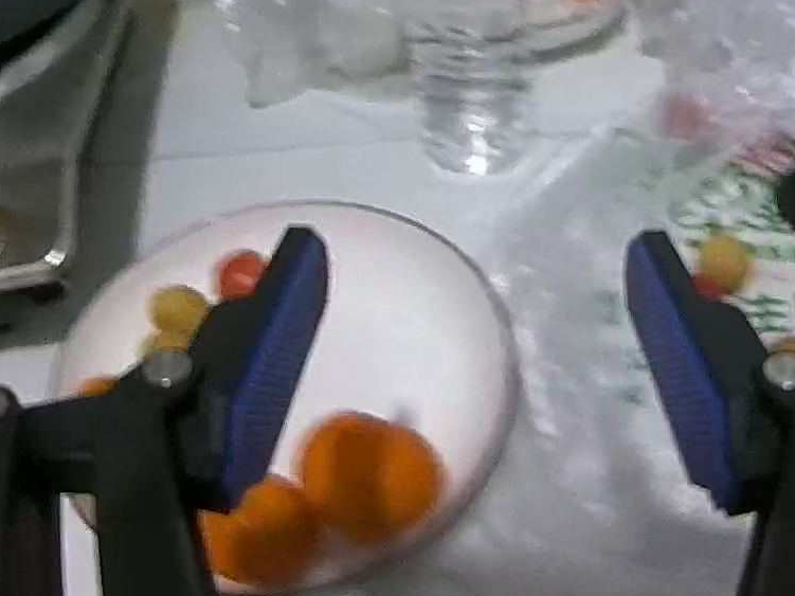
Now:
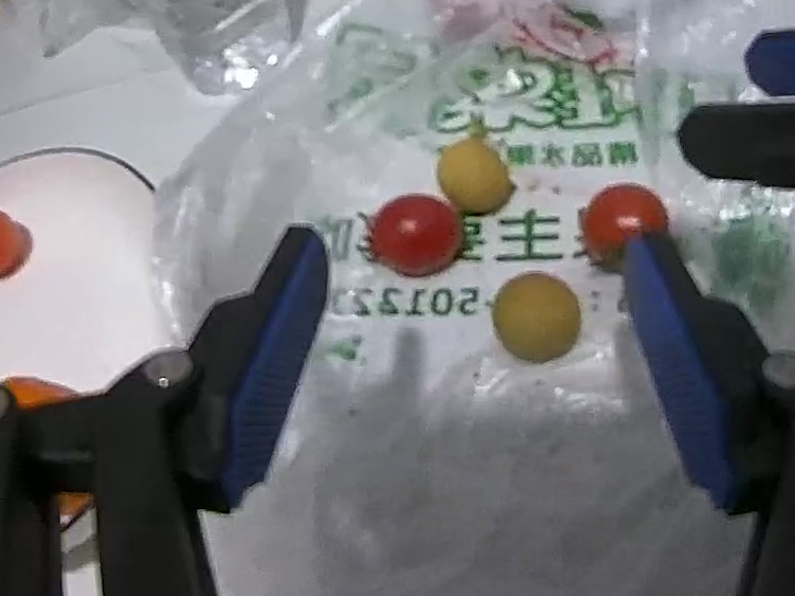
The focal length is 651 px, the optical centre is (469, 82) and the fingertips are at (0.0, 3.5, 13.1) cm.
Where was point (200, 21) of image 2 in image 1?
[455, 105]
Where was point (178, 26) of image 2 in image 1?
[427, 106]
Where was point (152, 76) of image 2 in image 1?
[392, 146]
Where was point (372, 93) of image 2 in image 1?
[627, 190]
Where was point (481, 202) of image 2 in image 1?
[728, 285]
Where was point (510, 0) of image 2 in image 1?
[746, 125]
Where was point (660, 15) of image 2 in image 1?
out of view
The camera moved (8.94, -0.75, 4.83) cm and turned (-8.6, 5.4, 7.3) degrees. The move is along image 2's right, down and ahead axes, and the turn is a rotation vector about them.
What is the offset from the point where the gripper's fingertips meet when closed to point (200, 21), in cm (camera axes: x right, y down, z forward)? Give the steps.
Same point in image 1: (455, 105)
Lens distortion: too large to triangulate
Depth ≈ 27.3 cm
Right of the camera ≈ -12.1 cm
Down from the camera ≈ -2.7 cm
From the fingertips = (right, down, depth) - fingertips = (-12.1, -2.7, 27.3) - (0.0, 3.5, 13.1) = (-12.1, -6.2, 14.2) cm
Would closing now pinch that exact spot? no
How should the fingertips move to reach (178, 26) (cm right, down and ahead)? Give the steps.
Same point in image 1: (427, 106)
Lens distortion: too large to triangulate
Depth ≈ 27.3 cm
Right of the camera ≈ -13.2 cm
Down from the camera ≈ -2.5 cm
From the fingertips = (right, down, depth) - fingertips = (-13.2, -2.5, 27.3) - (0.0, 3.5, 13.1) = (-13.2, -6.0, 14.2) cm
Would closing now pinch that exact spot? no
